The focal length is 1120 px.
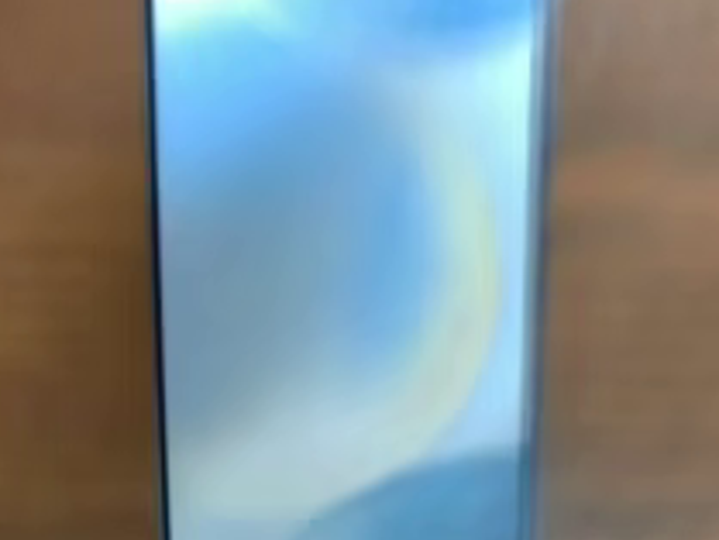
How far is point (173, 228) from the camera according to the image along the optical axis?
8.89 inches

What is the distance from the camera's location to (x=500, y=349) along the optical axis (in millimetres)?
224

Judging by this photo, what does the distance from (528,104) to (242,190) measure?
0.189 ft

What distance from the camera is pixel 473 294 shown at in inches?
8.73

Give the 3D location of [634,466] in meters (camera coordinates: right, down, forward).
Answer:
(0.059, 0.042, 0.234)

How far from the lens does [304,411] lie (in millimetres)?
229

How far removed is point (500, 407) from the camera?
22.6 centimetres

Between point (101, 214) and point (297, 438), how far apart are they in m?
0.060

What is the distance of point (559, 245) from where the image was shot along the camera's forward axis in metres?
0.227

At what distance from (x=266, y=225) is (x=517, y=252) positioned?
0.049m

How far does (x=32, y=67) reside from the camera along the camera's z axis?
0.762 feet

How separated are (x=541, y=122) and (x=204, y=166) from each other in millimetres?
66

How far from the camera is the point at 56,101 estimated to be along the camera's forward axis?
23.3 cm

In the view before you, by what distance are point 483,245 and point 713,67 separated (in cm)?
5.9

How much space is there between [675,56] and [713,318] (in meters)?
0.055

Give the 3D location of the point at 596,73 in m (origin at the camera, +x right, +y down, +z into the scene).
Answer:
(0.048, -0.039, 0.219)

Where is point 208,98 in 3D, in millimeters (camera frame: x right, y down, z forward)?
(-28, -33, 221)

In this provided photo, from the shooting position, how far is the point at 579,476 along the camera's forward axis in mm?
236
